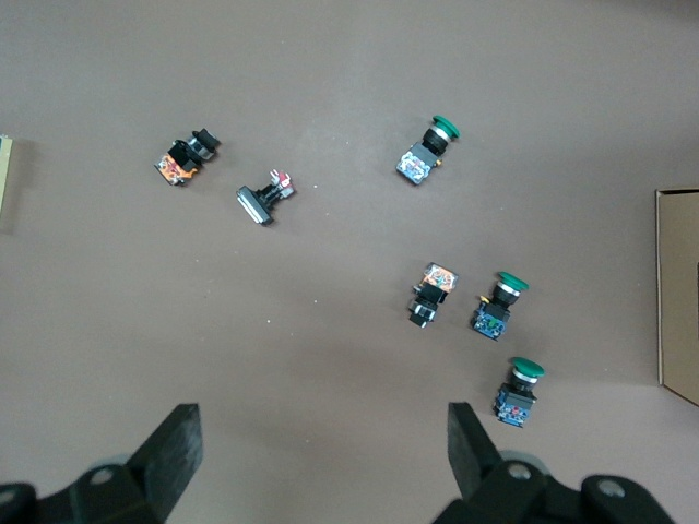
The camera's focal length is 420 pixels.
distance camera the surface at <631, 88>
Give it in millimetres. around 484 millimeters
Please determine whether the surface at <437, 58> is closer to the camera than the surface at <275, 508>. yes
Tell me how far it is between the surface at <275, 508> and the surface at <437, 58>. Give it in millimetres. around 619 millimeters
